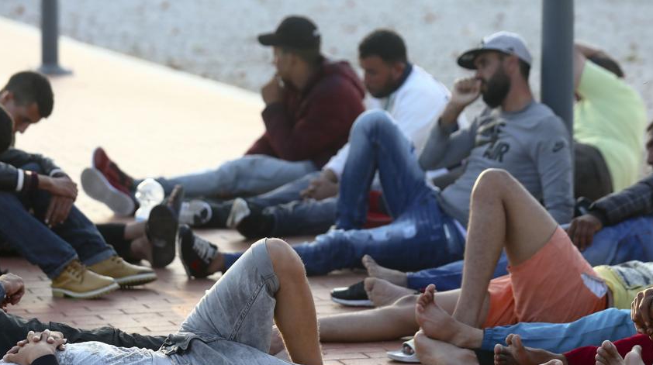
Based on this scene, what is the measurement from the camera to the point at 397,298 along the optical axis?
12.9 metres

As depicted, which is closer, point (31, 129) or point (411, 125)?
point (411, 125)

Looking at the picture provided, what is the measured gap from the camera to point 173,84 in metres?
29.3

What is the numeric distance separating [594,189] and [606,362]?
21.4 feet

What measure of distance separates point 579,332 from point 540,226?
62 cm

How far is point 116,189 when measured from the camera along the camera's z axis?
17.7m

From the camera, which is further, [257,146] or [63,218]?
[257,146]

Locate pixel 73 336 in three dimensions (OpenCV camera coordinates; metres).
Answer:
(-0.94, 0.57, 10.39)

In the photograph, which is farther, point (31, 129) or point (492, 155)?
point (31, 129)

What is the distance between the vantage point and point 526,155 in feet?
47.6

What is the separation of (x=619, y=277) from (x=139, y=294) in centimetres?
309

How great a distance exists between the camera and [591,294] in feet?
38.2

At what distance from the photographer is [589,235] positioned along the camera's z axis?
13.7 m

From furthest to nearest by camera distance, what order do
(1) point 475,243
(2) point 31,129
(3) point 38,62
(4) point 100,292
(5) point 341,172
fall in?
(3) point 38,62, (2) point 31,129, (5) point 341,172, (4) point 100,292, (1) point 475,243

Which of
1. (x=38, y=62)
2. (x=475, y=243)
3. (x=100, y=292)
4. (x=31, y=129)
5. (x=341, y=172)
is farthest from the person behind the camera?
(x=38, y=62)

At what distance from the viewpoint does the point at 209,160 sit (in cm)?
2154

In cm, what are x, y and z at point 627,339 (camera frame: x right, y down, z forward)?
(116, 60, 1085)

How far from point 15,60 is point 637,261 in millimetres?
19368

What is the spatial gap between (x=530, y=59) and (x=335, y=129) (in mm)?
3140

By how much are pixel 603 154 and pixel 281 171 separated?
2282 mm

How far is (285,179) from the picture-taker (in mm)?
17936

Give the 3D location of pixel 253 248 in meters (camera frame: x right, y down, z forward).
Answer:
(-0.26, 0.23, 9.88)

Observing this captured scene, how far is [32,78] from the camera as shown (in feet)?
45.6
